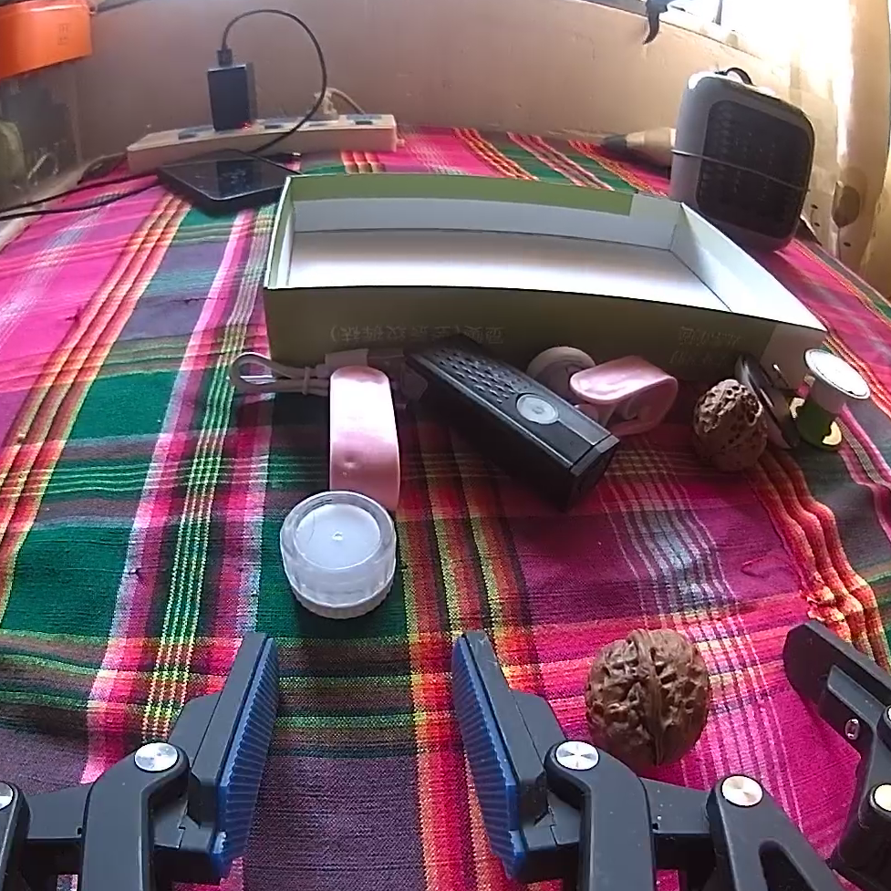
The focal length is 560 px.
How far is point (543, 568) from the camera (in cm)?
14.2
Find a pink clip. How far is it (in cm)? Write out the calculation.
Pixel: (363, 412)
Endpoints: (330, 437), (397, 438)
Span in pixels = sqrt((397 - 330)^2 + (438 - 437)^2) = 67 px
Physical span ≈ 1.8 cm
Distance from the camera = focal length * physical span / span in pixels = 560 * 1.8 / 67 = 15.0 cm
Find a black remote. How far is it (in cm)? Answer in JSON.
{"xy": [520, 425], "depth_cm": 14.9}
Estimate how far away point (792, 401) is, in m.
0.194
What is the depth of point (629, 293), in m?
0.249
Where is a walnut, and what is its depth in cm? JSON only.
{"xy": [647, 692], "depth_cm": 9.8}
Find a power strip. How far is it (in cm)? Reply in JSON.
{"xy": [353, 132], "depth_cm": 41.9}
